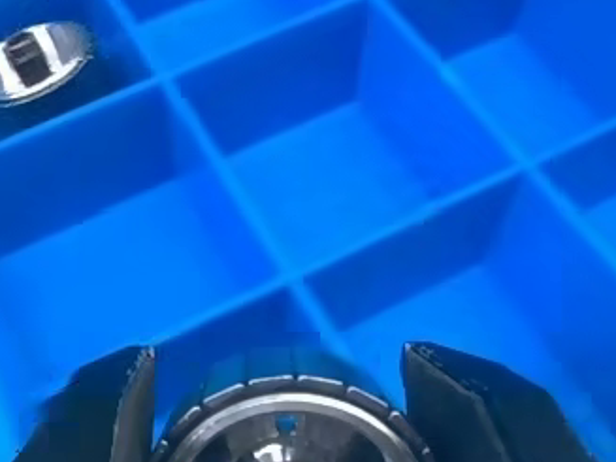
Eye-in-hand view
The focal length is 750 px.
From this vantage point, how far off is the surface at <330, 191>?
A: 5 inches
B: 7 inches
B

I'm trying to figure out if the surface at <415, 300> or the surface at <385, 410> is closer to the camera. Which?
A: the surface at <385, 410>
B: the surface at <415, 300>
A

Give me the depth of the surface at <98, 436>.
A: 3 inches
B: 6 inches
A

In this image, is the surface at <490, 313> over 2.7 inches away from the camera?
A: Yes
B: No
A

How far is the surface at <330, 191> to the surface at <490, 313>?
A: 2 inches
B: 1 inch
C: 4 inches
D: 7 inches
A

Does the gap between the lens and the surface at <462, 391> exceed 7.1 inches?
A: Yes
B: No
B

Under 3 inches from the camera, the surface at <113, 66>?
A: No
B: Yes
A

